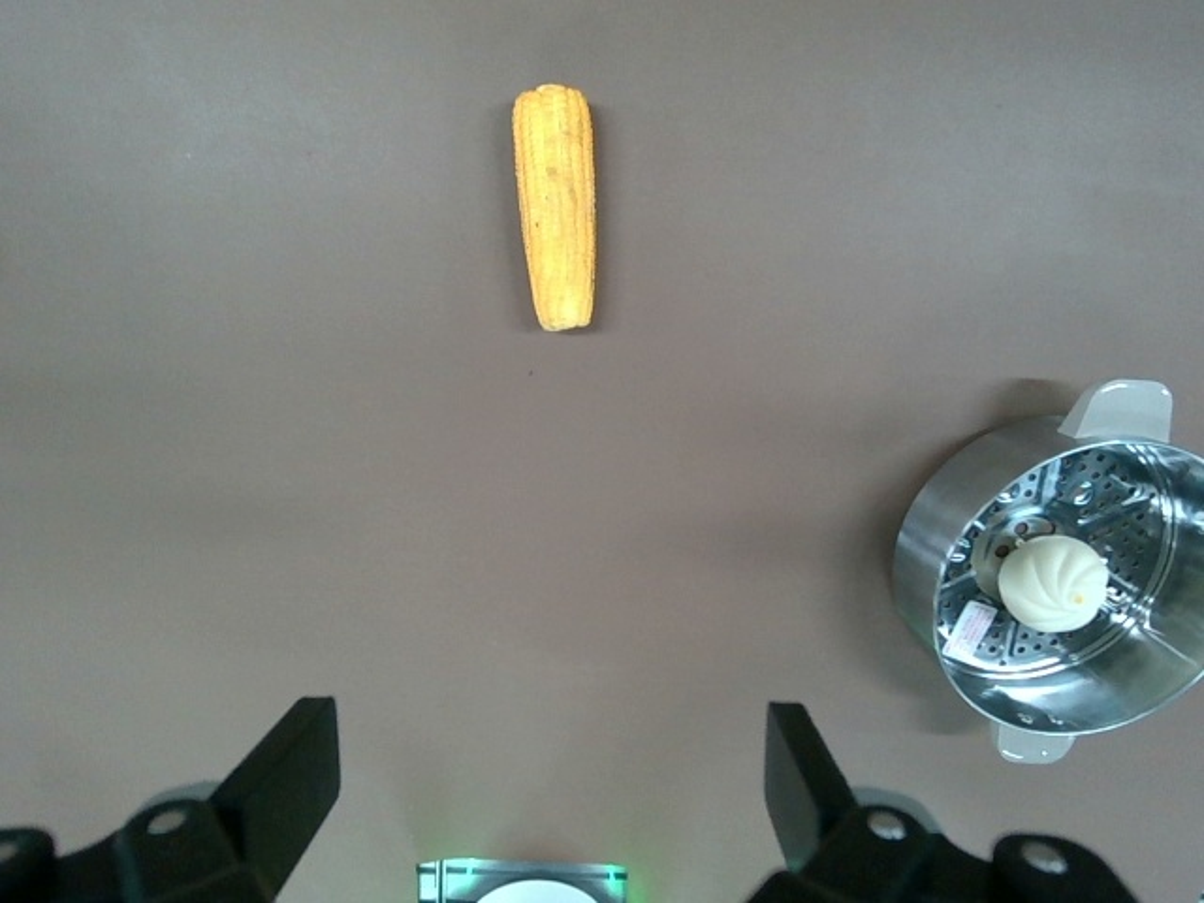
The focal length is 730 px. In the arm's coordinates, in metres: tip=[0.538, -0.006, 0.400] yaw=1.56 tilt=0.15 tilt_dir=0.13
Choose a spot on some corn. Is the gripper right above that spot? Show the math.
Corn: pixel (554, 132)
Going straight down, the gripper lands at: (575, 397)
Error right in the picture ~ -0.008 m
Error up in the picture ~ 0.178 m
Picture right, in the arm's axes = (cos(yaw), sin(yaw)) = (cos(1.56), sin(1.56)) = (0.011, 1.000)
Picture up, in the arm's axes = (-sin(yaw), cos(yaw)) = (-1.000, 0.011)
Move = error right * picture right + error up * picture up = -0.008 * (0.011, 1.000) + 0.178 * (-1.000, 0.011) = (-0.178, -0.006) m
Goal = tip + move = (0.538, -0.006) + (-0.178, -0.006) = (0.360, -0.012) m
Length of the move = sqrt((-0.178)**2 + (-0.006)**2) = 0.178 m
Lined up (within 0.02 m)? 0.178 >= 0.02, so no
